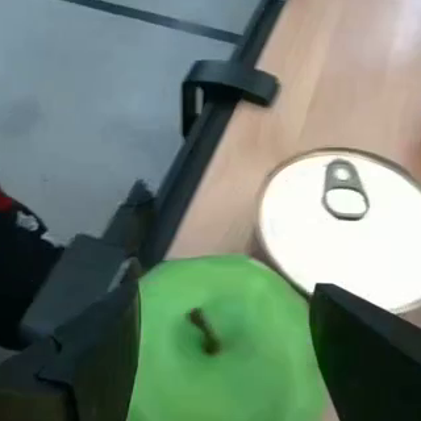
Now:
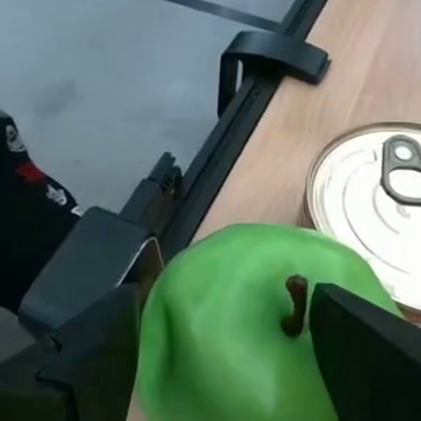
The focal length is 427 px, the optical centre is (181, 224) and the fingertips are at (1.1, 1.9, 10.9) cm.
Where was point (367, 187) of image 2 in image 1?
[311, 205]
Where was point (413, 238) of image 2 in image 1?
[350, 247]
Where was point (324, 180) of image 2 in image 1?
[275, 200]
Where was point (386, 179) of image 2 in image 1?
[326, 197]
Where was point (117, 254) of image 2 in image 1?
[103, 274]
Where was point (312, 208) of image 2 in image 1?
[263, 226]
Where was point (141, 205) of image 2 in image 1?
[119, 229]
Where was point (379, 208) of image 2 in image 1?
[320, 222]
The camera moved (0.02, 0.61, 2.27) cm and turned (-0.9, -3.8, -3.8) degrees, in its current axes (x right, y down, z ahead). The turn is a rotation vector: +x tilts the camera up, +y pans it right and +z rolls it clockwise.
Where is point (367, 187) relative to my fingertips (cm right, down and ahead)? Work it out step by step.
In image 1: (311, 205)
Lens distortion: small
With the camera's turn undone = (311, 205) rotated by (0.9, 3.8, 3.8) degrees = (344, 208)
Parallax in x = 344 - 367 = -23 px
Pixels from centre = 344 - 181 = 163 px
Depth = (focal length × move right - pixels from centre × move ahead) / parallax = (427 × 0.02 - 163 × 2.27) / (-23) = (8.54 - 370.01) / (-23) = -361.47 / (-23) = 15.7 cm
Right of the camera = (x - centre x) × depth / focal length = (367 - 181) × 15.7 / 427 = 6.8 cm
Down from the camera = (y - centre y) × depth / focal length = (187 - 224) × 15.7 / 427 = -1.4 cm
From the fingertips = (right, down, depth) - fingertips = (6.8, -1.4, 15.7) - (1.1, 1.9, 10.9) = (5.7, -3.3, 4.8) cm
Between the fingers? no
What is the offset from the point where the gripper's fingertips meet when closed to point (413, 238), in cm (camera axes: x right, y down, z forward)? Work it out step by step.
In image 1: (350, 247)
Lens distortion: small
With the camera's turn undone = (350, 247) rotated by (0.9, 3.8, 3.8) degrees = (382, 253)
Parallax in x = 382 - 413 = -31 px
Pixels from centre = 382 - 181 = 201 px
Depth = (focal length × move right - pixels from centre × move ahead) / parallax = (427 × 0.02 - 201 × 2.27) / (-31) = (8.54 - 456.27) / (-31) = -447.73 / (-31) = 14.4 cm
Right of the camera = (x - centre x) × depth / focal length = (413 - 181) × 14.4 / 427 = 7.8 cm
Down from the camera = (y - centre y) × depth / focal length = (238 - 224) × 14.4 / 427 = 0.5 cm
From the fingertips = (right, down, depth) - fingertips = (7.8, 0.5, 14.4) - (1.1, 1.9, 10.9) = (6.7, -1.4, 3.5) cm
Between the fingers? no
